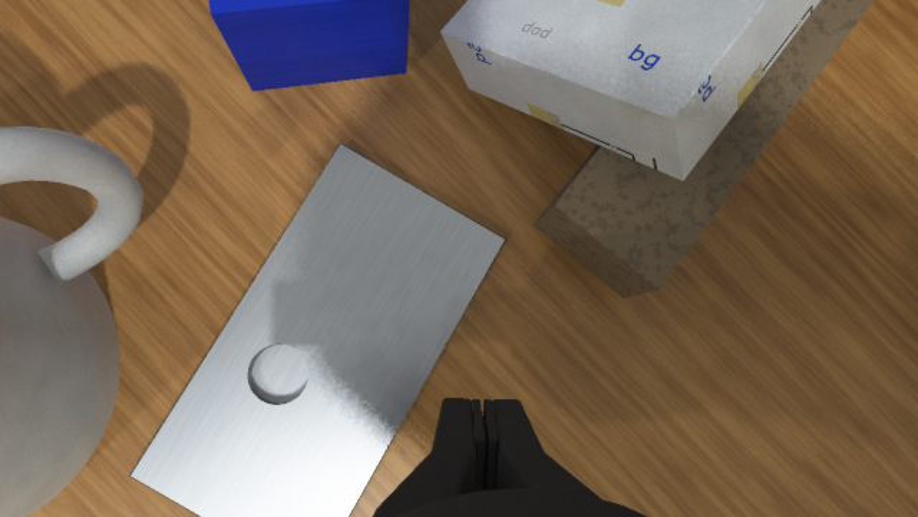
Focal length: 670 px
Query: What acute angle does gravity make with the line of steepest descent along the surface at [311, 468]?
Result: 90 deg.
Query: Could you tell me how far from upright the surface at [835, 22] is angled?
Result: 90 deg.
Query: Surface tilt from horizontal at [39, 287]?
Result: 90 deg.
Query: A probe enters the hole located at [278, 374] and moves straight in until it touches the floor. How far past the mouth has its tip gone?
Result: 0.006 m.
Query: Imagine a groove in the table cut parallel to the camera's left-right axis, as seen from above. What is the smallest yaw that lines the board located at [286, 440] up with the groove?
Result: 60 deg.
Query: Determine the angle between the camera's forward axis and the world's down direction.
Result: 10 deg.
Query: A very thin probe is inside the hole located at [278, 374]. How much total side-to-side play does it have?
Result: 0.017 m.
